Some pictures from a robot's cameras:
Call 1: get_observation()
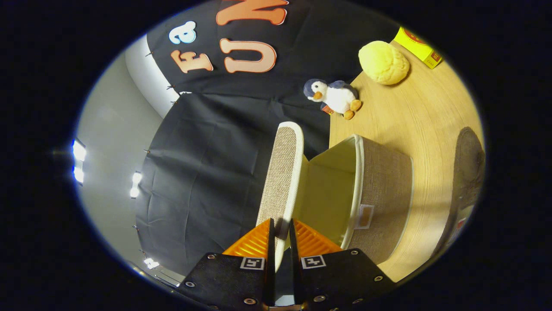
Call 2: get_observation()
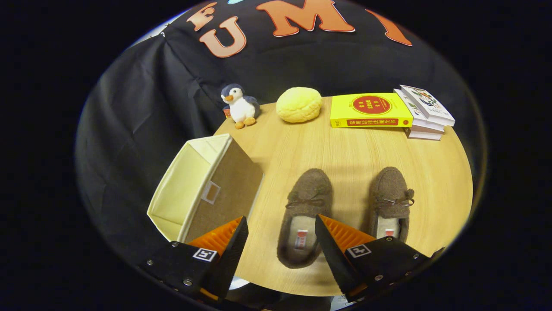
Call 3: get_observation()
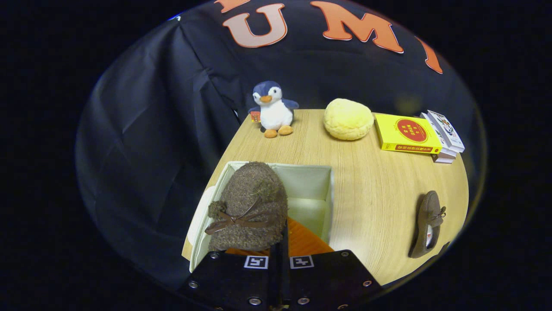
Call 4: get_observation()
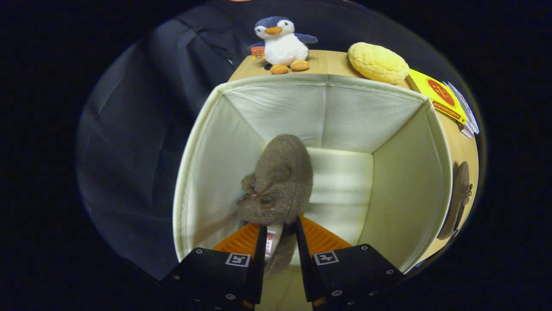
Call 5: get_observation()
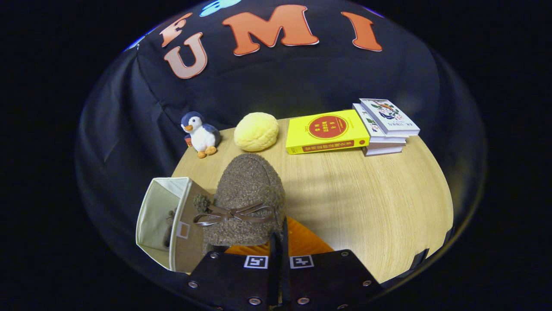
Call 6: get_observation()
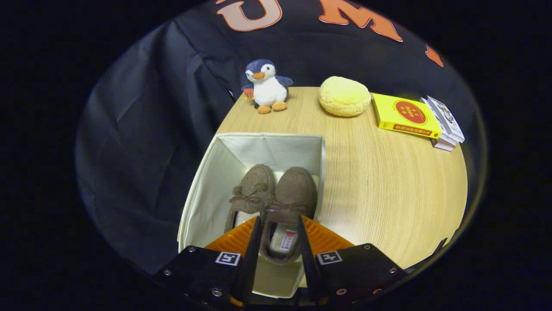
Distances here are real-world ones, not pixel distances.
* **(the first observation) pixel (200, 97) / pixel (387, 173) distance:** 140.4 centimetres
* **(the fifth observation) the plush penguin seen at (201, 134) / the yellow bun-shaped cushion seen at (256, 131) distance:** 26.7 centimetres
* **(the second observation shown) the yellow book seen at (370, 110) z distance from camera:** 34.1 centimetres
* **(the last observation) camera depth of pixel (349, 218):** 26.7 centimetres
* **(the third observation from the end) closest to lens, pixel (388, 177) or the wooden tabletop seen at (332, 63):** pixel (388, 177)
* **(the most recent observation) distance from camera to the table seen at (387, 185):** 27.8 centimetres
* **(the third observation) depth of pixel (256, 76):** 62.4 centimetres
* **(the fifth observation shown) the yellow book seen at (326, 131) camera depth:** 43.2 centimetres
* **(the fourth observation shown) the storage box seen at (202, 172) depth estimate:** 10.9 centimetres
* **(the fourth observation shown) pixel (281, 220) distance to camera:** 12.4 centimetres
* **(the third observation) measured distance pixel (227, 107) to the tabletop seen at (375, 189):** 92.5 centimetres
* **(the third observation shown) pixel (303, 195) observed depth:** 30.9 centimetres
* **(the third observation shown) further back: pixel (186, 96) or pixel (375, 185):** pixel (186, 96)
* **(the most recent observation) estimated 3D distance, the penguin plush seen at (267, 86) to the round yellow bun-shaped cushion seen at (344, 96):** 24.6 centimetres
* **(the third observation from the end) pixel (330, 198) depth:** 20.9 centimetres
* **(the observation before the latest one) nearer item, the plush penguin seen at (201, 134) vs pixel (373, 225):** pixel (373, 225)
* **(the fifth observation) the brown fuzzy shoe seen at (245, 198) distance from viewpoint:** 12.5 centimetres
